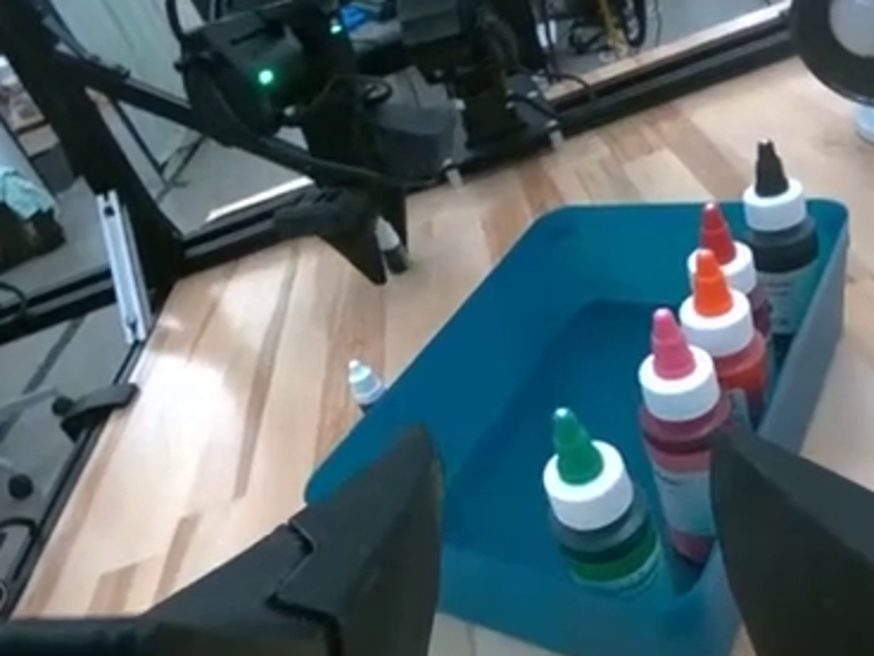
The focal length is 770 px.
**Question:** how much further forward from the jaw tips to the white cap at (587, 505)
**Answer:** Roughly 11.7 cm.

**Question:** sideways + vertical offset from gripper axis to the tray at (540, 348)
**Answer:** To line the gripper up with the tray at (540, 348) in its own frame, it should move 1.1 cm right and 12.9 cm down.

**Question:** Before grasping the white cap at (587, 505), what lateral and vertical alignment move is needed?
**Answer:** Move 1.6 cm right and 8.7 cm down to align with the white cap at (587, 505).

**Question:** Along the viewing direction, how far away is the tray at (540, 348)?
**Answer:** Around 48.3 cm.

